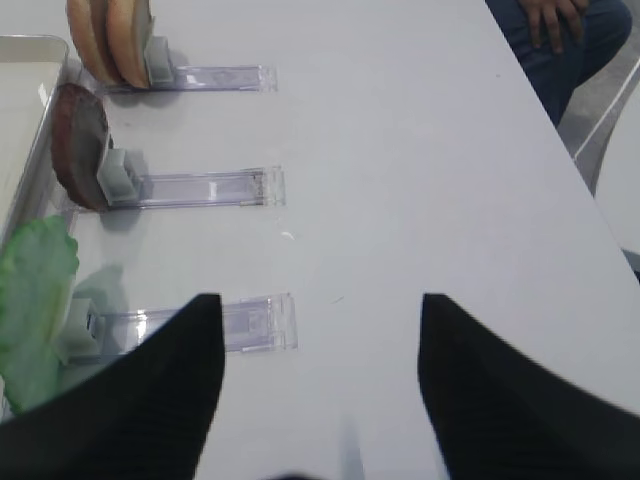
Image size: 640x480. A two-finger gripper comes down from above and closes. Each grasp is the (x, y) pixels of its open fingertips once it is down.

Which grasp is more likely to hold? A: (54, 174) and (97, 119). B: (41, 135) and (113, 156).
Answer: B

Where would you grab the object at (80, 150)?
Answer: [[38, 143], [116, 137]]

